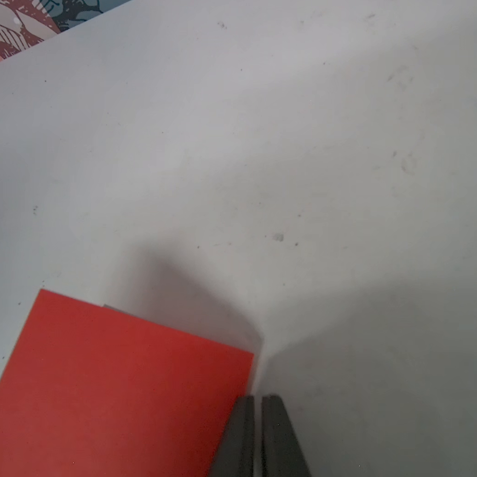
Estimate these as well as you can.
1. is the red paper seen at (98,436) on the gripper's right side
(Y/N)
N
2. Along the viewing direction, how far away is the red paper seen at (98,436)?
around 8.5 cm
